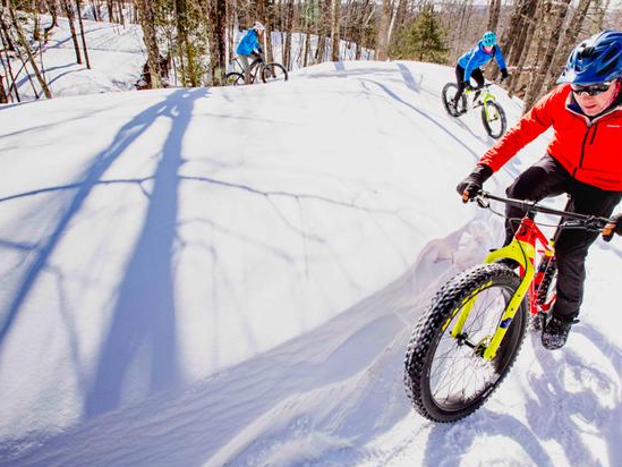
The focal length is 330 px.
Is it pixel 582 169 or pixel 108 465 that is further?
pixel 582 169

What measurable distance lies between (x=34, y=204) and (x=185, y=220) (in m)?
0.85

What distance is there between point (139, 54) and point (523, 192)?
28.3 metres

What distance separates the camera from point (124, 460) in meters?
1.43

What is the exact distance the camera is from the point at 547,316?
7.70ft

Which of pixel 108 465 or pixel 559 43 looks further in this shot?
pixel 559 43

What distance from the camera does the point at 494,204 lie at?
3.57m

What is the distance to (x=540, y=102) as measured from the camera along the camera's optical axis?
2.09 meters

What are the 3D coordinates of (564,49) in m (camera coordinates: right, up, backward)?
(8.23, 5.96, -10.09)

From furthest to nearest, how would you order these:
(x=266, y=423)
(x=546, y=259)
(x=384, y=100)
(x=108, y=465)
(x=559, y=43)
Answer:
1. (x=559, y=43)
2. (x=384, y=100)
3. (x=546, y=259)
4. (x=266, y=423)
5. (x=108, y=465)

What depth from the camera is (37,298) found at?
1603mm

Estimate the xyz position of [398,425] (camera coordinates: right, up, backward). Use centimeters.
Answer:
(50, -110, -185)

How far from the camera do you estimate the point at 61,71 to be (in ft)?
66.5

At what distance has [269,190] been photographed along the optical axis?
98.8 inches

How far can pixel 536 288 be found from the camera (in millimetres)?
2310

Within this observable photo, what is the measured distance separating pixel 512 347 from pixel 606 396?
670 millimetres

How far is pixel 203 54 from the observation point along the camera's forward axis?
1593cm

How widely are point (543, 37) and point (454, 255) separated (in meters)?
11.1

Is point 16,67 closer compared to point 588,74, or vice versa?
point 588,74

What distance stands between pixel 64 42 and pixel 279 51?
1683 centimetres

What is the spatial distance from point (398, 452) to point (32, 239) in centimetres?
227

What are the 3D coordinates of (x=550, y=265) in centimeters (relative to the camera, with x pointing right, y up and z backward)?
(176, -24, -230)

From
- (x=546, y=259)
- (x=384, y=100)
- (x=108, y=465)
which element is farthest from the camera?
(x=384, y=100)
